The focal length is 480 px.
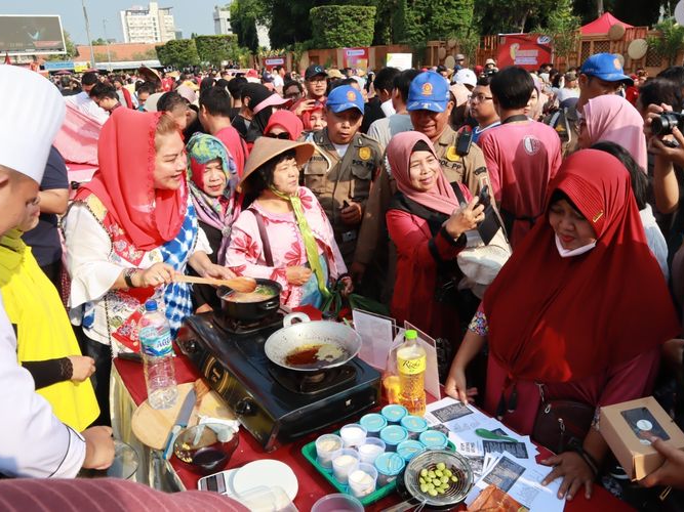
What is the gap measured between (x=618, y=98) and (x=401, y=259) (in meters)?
1.77

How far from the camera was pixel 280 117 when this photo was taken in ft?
14.1

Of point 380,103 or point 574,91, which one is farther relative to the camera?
point 574,91

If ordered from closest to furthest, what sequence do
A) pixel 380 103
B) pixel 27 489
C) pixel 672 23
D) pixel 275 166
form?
pixel 27 489, pixel 275 166, pixel 380 103, pixel 672 23

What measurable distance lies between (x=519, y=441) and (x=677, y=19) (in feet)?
67.3

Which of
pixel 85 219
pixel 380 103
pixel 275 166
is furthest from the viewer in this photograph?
pixel 380 103

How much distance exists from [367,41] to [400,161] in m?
30.1

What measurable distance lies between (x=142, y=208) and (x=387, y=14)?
32927mm

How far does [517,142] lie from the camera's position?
3.31 meters

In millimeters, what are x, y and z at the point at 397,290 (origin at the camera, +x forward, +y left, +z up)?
(2701, -311, -193)

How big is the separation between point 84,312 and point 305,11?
122 feet

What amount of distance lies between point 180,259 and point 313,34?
3325 cm

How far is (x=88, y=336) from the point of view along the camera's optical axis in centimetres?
236

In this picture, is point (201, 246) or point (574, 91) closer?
point (201, 246)

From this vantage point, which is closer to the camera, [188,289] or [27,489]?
[27,489]

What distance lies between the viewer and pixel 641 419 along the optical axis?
1.32m

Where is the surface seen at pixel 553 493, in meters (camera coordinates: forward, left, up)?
(1.39, -0.62, -0.69)

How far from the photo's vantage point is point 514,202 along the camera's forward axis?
3365 millimetres

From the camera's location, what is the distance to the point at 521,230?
10.8ft

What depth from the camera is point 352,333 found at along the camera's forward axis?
1805 millimetres

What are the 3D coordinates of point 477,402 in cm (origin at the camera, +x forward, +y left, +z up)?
(209, -59, -64)

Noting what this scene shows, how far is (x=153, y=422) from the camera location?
1.77 meters

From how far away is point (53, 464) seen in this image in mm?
1230
